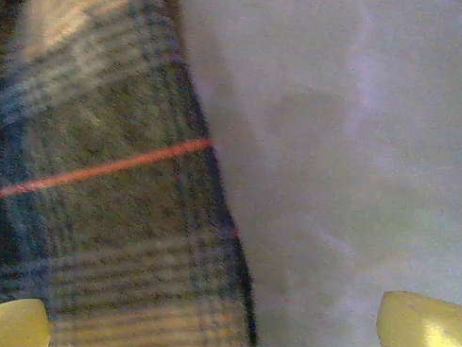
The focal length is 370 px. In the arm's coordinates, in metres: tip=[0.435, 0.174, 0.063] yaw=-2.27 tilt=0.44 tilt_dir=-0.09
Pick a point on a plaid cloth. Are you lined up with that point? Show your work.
Plaid cloth: at (61, 178)
Going straight down, the gripper lands at: (212, 313)
Error right in the picture ≈ -0.042 m
Error up in the picture ≈ 0.035 m
Picture right, in the arm's axes = (cos(yaw), sin(yaw)) = (cos(-2.27), sin(-2.27)) = (-0.644, -0.765)
Picture up, in the arm's axes = (-sin(yaw), cos(yaw)) = (0.765, -0.644)
Move = error right * picture right + error up * picture up = -0.042 * (-0.644, -0.765) + 0.035 * (0.765, -0.644) = (0.054, 0.010) m
Goal = tip + move = (0.435, 0.174) + (0.054, 0.010) = (0.489, 0.184) m
Distance to move = sqrt(0.054^2 + 0.010^2) = 0.055 m
Lined up (within 0.02 m)? 0.055 >= 0.02, so no
